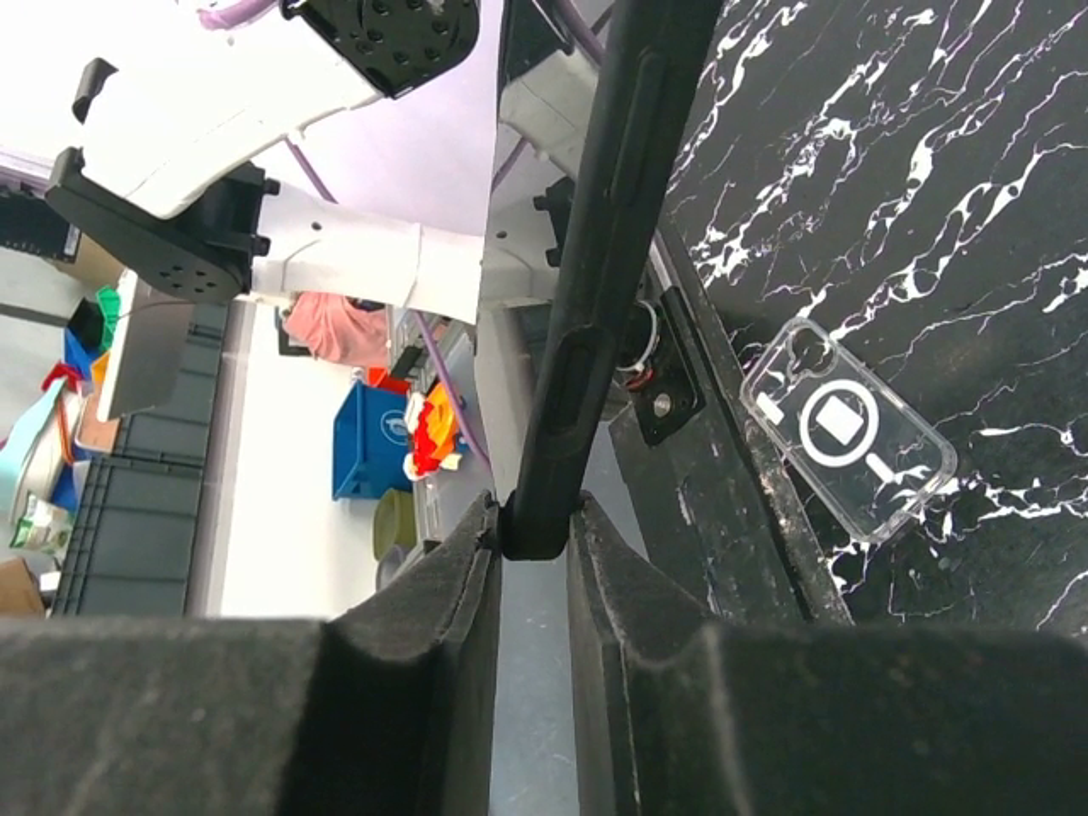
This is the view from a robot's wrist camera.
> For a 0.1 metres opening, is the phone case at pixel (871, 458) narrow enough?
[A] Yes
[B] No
[A] Yes
